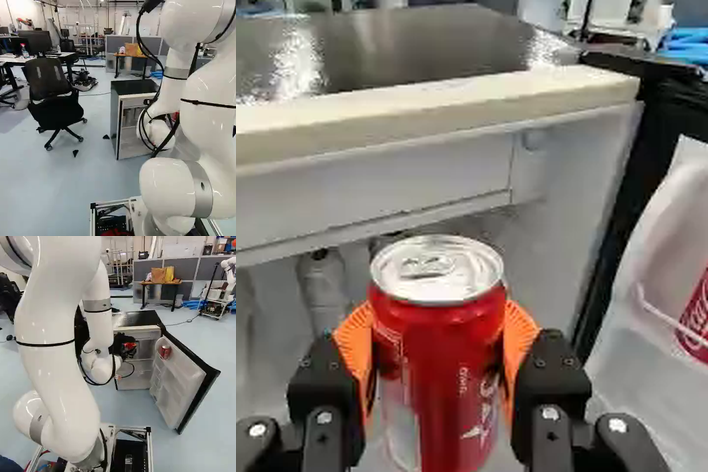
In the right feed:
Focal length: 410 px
Tell me the distance from the viewpoint to the red drink can @ (436, 412). (in meters) No need to be exact. Just the number.
0.16
Find the distance between the surface at (595, 59) and the camera. (in meters) No need to be exact. Just the number.
0.38
Tell me the distance between the camera and the surface at (408, 87). (in meters) No need to be exact. Just the number.
0.31
What depth would a depth sensor at the camera report for the surface at (486, 205)? (in meters) No need to be exact. Just the number.
0.48
How far away from the viewer does the surface at (575, 30) sit? (in meters) No need to be exact. Just the number.
2.67
